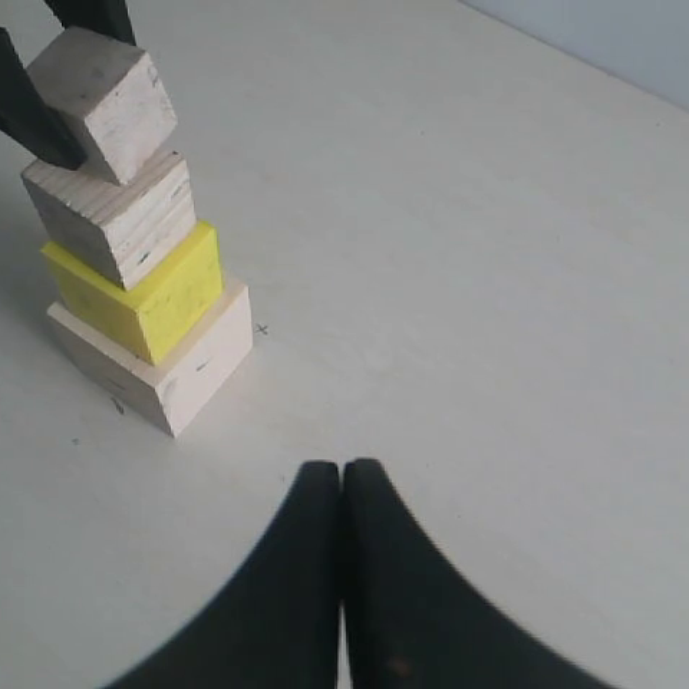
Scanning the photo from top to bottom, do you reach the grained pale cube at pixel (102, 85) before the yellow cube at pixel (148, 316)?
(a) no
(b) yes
(b) yes
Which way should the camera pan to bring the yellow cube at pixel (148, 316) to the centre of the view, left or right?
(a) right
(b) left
(b) left
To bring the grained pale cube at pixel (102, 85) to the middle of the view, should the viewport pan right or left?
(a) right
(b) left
(b) left
